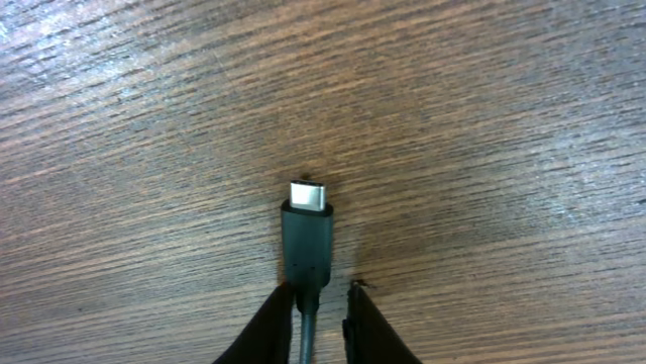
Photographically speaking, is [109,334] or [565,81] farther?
[109,334]

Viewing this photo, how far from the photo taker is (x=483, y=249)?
84 millimetres

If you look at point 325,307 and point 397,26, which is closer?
point 397,26

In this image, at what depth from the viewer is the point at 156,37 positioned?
0.063 metres

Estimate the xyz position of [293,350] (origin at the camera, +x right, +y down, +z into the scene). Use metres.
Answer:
(-0.009, 0.057, 0.109)

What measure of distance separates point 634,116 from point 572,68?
0.018 metres

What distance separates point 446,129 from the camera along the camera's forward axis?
69mm

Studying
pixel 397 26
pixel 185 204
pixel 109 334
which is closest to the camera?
pixel 397 26

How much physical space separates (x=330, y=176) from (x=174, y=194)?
0.039 m

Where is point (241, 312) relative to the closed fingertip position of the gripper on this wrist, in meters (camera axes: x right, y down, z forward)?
(-0.024, 0.005, 0.005)

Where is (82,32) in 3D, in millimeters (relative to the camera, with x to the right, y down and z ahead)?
(-46, -29, 63)

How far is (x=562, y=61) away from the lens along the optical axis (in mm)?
62

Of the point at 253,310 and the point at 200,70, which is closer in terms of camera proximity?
the point at 200,70

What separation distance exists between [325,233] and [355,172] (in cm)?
1.6

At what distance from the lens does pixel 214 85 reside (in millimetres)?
67

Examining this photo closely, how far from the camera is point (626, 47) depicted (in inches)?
2.37

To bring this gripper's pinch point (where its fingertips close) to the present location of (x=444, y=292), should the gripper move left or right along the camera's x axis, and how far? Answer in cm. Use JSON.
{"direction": "right", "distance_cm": 3.5}

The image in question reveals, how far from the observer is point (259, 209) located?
0.081 metres

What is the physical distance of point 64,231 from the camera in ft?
0.287

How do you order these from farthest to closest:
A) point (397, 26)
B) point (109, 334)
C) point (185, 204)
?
point (109, 334)
point (185, 204)
point (397, 26)

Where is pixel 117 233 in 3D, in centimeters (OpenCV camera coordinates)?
(-5.4, 1.4, 8.7)

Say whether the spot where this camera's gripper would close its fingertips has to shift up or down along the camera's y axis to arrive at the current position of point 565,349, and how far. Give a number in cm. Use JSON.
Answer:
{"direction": "down", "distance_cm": 1.7}

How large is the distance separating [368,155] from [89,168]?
66mm

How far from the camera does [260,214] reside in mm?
82

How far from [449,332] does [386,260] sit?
0.117ft

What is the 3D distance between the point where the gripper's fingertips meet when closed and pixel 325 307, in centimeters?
0.4

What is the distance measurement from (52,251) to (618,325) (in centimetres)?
16.4
